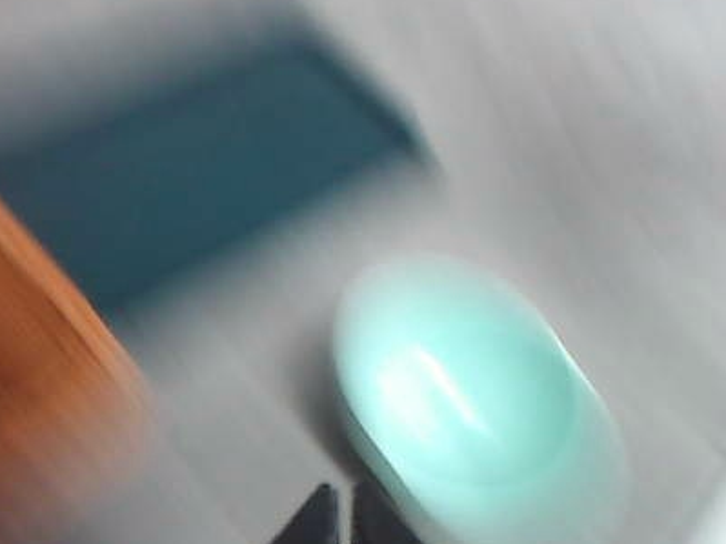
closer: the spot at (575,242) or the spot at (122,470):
The spot at (122,470)
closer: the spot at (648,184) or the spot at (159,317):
The spot at (159,317)
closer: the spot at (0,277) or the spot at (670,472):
The spot at (0,277)
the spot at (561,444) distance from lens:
15.9 in
